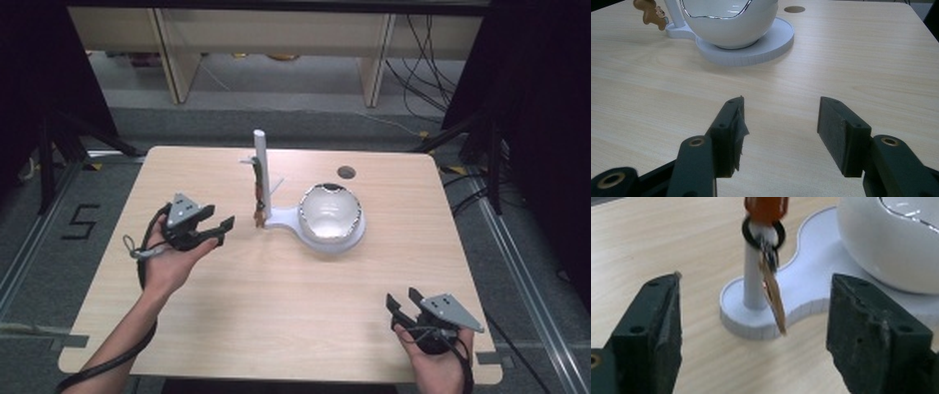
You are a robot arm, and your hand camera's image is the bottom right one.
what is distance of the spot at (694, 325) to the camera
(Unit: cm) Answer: 26.8 cm
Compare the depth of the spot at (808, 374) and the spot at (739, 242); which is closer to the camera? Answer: The spot at (808, 374)
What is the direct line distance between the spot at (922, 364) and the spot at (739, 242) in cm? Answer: 29.1 cm
